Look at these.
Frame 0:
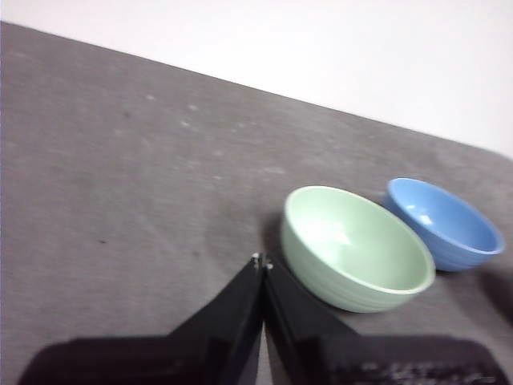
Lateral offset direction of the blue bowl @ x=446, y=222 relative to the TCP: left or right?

right

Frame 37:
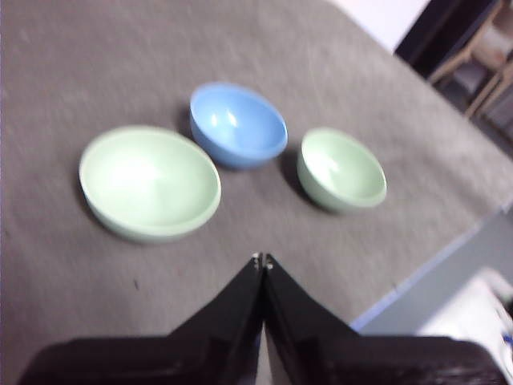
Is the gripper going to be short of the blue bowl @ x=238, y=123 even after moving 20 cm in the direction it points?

yes

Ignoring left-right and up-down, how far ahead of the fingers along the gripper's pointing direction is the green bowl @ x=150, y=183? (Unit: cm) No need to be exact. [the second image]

28 cm

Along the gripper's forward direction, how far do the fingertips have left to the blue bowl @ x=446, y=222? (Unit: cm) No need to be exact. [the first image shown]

32 cm

